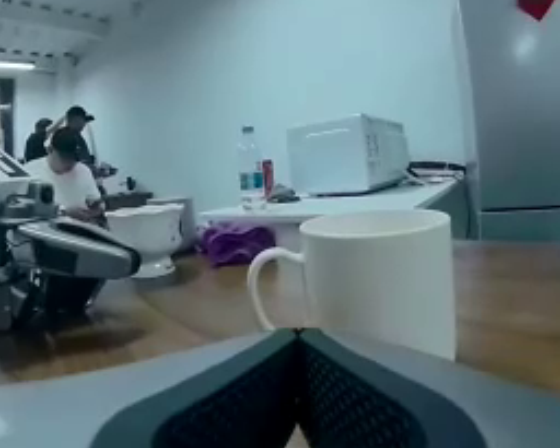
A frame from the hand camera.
Work out how far pixel (497, 110) is from the camera's viewpoint. [m] Digits only.
0.85
Locate a mug and estimate the distance from the camera (m).
(359, 276), 0.14 m
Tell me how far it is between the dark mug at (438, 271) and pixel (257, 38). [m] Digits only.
Can't see any dark mug.
pixel (372, 84) or pixel (152, 103) nearer to camera
pixel (372, 84)
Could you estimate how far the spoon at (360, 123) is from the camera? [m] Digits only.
No spoon visible.
